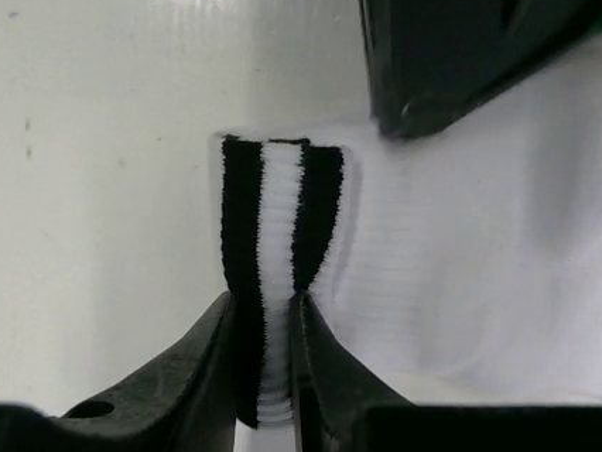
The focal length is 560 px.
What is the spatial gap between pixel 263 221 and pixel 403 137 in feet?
0.141

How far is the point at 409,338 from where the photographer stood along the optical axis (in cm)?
15.7

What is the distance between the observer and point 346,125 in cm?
14.9

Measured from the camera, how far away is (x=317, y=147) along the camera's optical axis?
142mm

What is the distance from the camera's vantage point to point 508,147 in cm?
14.8

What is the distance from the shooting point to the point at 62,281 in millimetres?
165

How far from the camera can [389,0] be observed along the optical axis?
92 millimetres

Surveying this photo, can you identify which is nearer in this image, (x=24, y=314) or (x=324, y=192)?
(x=324, y=192)

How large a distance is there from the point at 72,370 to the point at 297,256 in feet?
0.285

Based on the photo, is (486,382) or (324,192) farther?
(486,382)

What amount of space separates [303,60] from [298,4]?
1.4 cm

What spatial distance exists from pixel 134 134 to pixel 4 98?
3.8 cm

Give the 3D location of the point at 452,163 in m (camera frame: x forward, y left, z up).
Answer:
(0.148, -0.040, 0.017)

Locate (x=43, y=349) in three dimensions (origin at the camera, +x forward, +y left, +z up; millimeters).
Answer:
(172, 81, -39)

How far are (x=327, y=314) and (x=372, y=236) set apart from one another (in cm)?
2.5

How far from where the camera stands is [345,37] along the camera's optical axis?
144 millimetres

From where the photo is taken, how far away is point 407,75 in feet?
0.347

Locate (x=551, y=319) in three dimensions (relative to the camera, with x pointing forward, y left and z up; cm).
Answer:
(15.9, -7.1, -2.7)

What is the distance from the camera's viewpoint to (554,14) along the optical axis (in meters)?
0.093

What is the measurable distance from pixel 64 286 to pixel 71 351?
22 millimetres
